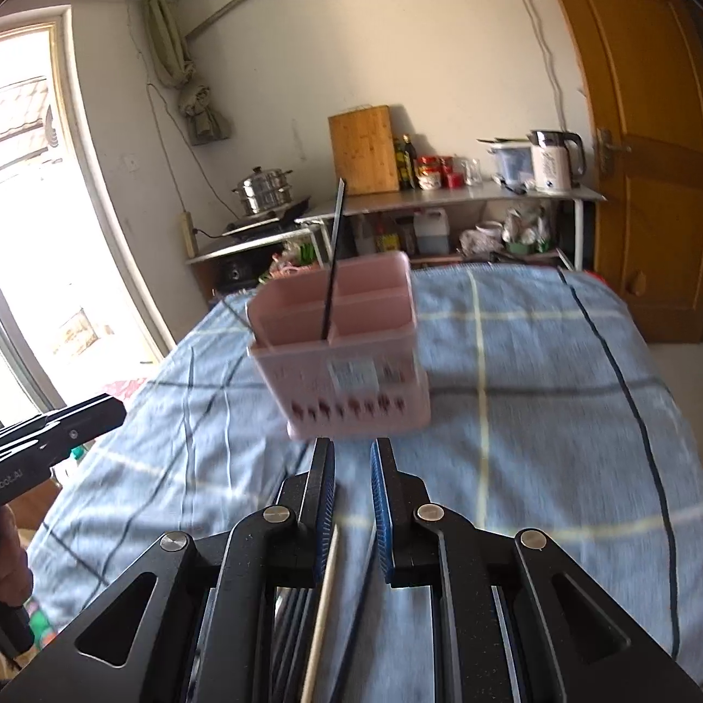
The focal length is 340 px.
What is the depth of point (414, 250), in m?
1.55
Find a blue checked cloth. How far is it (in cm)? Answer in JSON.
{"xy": [558, 430], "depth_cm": 25.6}
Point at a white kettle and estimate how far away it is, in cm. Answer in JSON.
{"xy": [555, 173], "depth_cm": 85.4}
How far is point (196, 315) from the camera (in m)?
1.60
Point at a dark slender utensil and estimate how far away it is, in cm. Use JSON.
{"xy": [325, 325], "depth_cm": 26.5}
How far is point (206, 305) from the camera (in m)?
1.66
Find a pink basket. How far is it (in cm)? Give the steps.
Pixel: (362, 381)
Edges: (256, 364), (416, 339)
Span in the image = √((416 − 256)² + (364 − 339)²) = 162 px
Real span ≈ 13.8 cm
Distance from the camera = focal length × real span ÷ span in the image = 340 × 13.8 ÷ 162 = 29.0 cm
